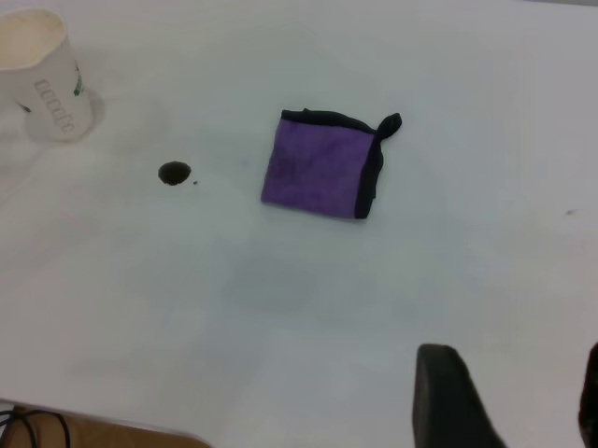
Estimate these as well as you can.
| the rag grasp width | 4.5 inches |
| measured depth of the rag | 22.9 inches |
